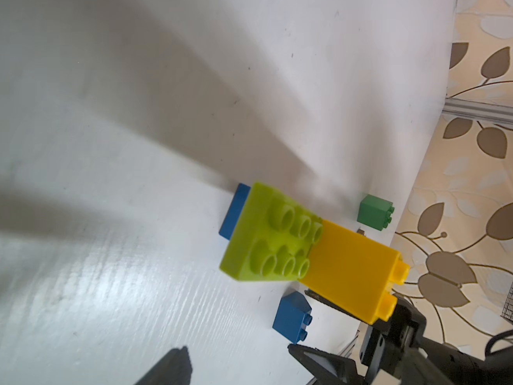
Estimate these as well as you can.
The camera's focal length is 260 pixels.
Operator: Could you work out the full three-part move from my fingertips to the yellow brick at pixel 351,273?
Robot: 2.8 centimetres right; 0.6 centimetres up; 4.0 centimetres forward
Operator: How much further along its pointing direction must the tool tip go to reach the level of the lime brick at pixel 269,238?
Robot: roughly 2.3 centimetres
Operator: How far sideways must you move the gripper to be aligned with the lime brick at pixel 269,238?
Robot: 1.0 centimetres left
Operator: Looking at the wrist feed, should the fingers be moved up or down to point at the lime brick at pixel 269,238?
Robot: up
